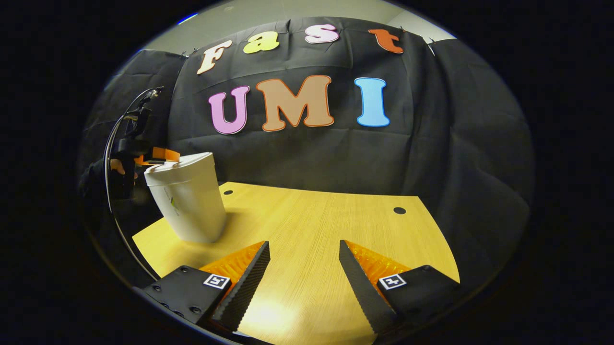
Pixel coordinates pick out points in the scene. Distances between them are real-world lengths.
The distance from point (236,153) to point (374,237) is 0.804 m.
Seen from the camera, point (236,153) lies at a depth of 0.813 m.
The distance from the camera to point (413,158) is 0.610 m.
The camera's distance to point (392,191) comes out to 0.709 m.
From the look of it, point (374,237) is 0.413 m from the camera.
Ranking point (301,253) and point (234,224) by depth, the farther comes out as point (234,224).
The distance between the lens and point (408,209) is 0.533 m.
